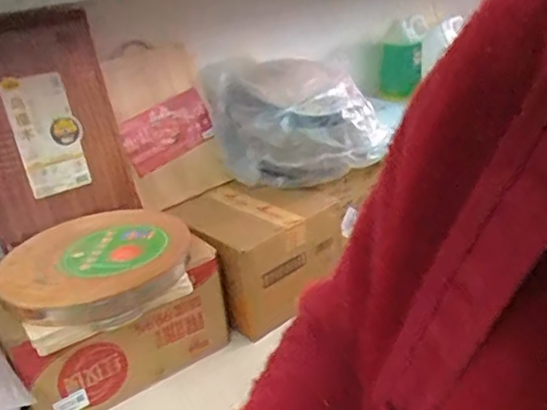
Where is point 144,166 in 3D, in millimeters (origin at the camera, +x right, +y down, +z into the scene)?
(-306, -92, 1445)

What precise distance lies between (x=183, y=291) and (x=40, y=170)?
0.430 metres

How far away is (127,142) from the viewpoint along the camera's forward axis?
1.459 meters

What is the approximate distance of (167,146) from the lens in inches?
60.26

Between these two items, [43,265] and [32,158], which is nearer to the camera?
[43,265]

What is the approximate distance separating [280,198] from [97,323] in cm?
59.1

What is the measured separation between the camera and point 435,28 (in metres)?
2.016

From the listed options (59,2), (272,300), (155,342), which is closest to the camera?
(59,2)

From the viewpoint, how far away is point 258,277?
134.5cm

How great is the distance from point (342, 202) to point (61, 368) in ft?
2.531

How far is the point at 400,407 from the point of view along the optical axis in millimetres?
214

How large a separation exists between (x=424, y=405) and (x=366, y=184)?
1425 millimetres

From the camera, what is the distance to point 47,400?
1.139 m

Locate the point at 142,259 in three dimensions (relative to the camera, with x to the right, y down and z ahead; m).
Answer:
(-0.244, 0.102, 1.132)

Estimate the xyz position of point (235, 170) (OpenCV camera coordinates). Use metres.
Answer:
(-0.096, -0.089, 1.544)

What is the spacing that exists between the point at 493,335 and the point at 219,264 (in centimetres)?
114.3

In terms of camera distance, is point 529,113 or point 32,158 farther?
point 32,158

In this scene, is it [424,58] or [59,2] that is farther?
[424,58]

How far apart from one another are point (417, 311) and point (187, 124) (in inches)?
56.14

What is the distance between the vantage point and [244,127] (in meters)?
1.569

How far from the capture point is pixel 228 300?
134.5 cm

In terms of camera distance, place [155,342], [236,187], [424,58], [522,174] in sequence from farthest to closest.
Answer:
[424,58], [236,187], [155,342], [522,174]

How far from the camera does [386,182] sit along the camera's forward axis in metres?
0.285
